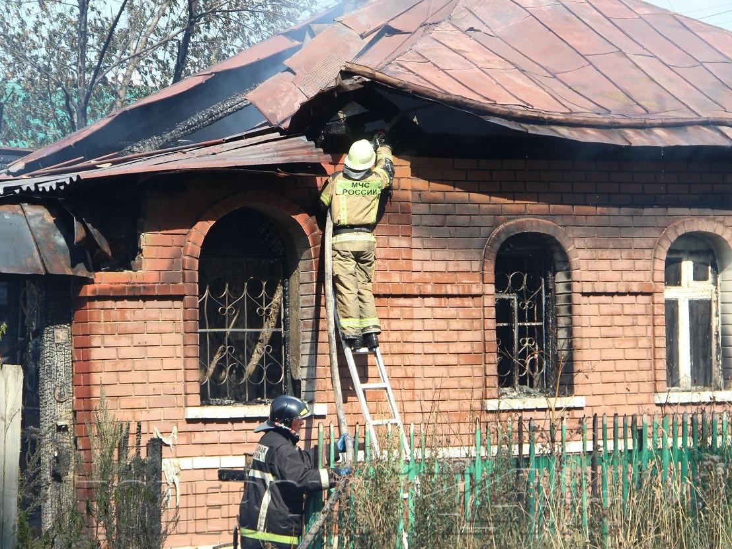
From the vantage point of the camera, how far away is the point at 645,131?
17570mm

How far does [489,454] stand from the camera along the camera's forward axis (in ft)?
42.5

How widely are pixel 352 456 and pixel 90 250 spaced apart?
4.16 metres

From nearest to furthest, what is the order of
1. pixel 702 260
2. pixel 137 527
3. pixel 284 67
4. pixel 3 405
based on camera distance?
pixel 3 405 → pixel 137 527 → pixel 702 260 → pixel 284 67

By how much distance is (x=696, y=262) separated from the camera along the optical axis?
19424mm

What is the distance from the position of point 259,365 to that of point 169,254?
1.71m

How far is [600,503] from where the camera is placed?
11.9 meters

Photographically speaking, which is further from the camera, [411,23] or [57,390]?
[411,23]

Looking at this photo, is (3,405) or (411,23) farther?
(411,23)

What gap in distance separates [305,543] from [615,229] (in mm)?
8905

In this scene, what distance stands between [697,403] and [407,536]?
738cm

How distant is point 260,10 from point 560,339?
17.3 meters

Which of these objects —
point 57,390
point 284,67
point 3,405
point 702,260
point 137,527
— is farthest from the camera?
point 284,67

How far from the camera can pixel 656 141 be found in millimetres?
17321

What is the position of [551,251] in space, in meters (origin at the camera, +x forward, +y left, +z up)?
(18.39, -1.82, 0.22)

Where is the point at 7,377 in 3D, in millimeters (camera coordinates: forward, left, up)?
(9640, 1853, -532)

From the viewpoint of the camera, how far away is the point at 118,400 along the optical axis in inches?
628

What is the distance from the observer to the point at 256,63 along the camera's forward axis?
23.2 m

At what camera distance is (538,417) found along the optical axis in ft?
58.2

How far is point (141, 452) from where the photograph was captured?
16.2 metres

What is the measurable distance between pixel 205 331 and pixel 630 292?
14.1 feet

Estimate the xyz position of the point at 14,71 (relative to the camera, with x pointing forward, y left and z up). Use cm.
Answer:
(3958, 745, 432)

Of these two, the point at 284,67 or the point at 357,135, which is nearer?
the point at 357,135
